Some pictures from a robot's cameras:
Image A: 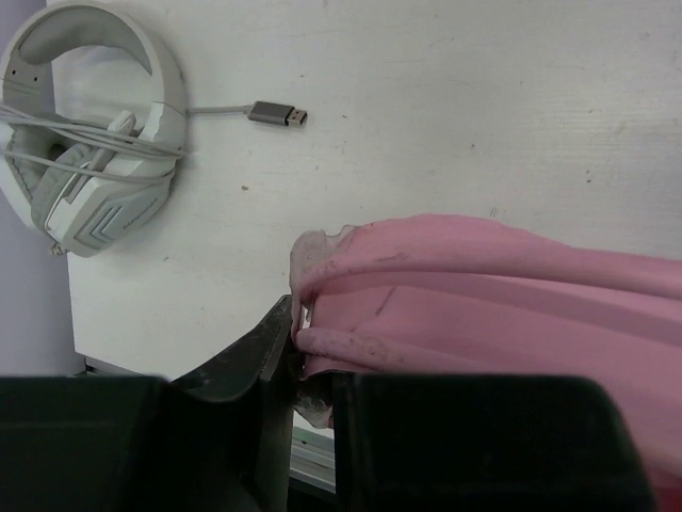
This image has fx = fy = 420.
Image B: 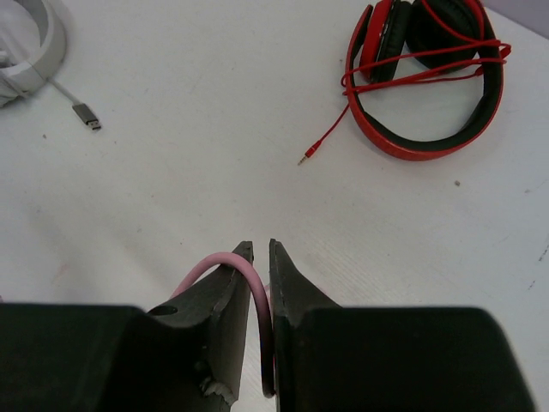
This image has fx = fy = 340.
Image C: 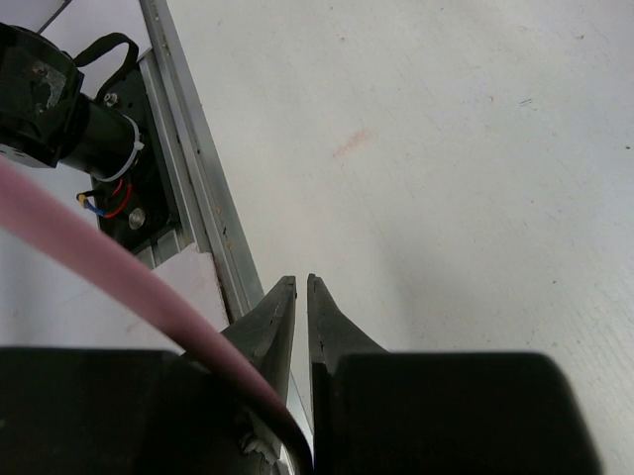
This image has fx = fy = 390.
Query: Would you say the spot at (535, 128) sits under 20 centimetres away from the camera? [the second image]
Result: No.
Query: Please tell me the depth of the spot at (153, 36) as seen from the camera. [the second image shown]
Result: Roughly 47 centimetres.
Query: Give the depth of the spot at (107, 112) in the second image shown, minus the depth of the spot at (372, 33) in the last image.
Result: 17 centimetres.
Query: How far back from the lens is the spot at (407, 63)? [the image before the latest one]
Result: Roughly 41 centimetres.
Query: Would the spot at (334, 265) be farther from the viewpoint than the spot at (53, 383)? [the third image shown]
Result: Yes.
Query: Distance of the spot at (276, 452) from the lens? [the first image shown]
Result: Roughly 9 centimetres.
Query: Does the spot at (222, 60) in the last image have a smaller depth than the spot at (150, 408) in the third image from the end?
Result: No.
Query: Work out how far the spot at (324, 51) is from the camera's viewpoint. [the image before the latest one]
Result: Roughly 43 centimetres.
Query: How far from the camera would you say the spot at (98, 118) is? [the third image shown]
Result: Roughly 32 centimetres.
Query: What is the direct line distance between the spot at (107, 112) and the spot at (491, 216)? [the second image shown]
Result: Roughly 49 centimetres.
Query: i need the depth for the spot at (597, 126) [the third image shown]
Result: Roughly 20 centimetres.
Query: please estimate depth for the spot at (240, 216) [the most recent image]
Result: Roughly 30 centimetres.
